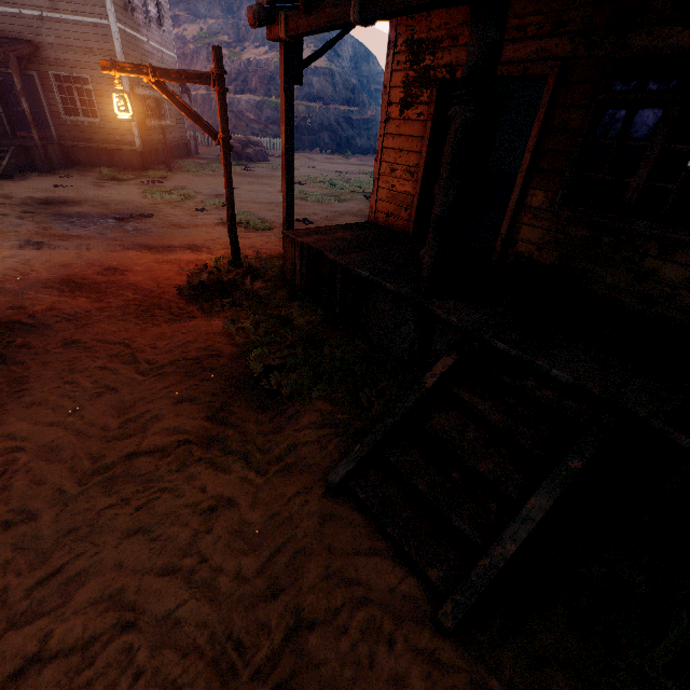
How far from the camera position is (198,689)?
180 cm

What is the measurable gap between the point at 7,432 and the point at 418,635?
3.76 m

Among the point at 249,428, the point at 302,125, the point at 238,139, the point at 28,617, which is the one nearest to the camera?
the point at 28,617

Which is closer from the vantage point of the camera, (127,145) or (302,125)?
(127,145)

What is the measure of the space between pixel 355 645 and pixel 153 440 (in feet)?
7.53

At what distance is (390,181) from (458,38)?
6.83 ft

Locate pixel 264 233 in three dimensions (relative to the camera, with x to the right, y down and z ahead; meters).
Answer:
(-2.12, -2.94, 9.09)

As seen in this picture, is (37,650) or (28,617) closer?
(37,650)

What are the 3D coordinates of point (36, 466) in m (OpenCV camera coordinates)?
(-2.54, 1.00, 2.84)

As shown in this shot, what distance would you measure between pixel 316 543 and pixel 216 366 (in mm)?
2460

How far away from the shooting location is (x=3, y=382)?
365 centimetres

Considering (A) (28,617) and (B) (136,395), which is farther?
(B) (136,395)

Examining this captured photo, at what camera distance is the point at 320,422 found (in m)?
3.52

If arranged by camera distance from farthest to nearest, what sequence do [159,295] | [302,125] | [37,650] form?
[302,125] > [159,295] > [37,650]

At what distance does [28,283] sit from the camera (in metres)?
5.64

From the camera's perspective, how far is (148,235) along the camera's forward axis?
8211 mm

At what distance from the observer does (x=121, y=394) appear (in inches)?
143

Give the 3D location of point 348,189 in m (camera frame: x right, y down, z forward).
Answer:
(0.18, -7.27, 16.09)

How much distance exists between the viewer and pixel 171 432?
129 inches

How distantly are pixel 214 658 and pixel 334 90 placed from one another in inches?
1620

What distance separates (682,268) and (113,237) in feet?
32.4

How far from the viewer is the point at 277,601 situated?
7.13 ft

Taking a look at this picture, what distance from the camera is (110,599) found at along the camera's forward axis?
213 centimetres
